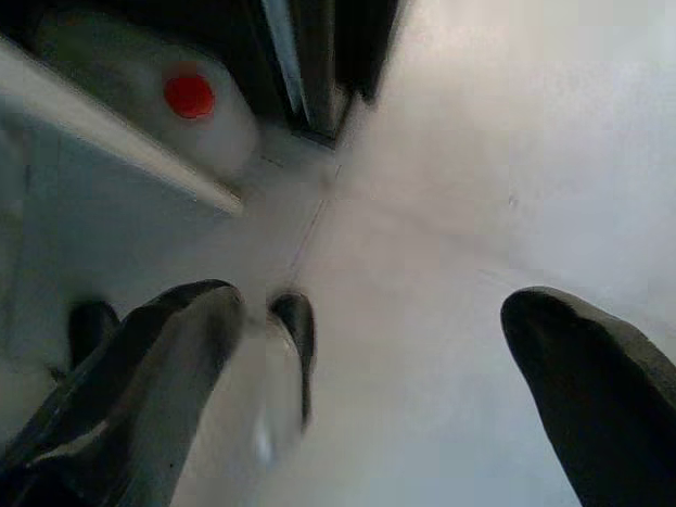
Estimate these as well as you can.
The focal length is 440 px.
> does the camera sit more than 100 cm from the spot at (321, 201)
No.
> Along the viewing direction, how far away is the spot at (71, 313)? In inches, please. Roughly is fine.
25 in.
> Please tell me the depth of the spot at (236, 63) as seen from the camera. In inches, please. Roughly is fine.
16 in.
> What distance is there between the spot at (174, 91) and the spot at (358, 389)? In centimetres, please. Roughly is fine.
46 cm.
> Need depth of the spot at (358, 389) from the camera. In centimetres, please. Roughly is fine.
64 cm.
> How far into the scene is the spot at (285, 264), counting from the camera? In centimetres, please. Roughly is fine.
63 cm.
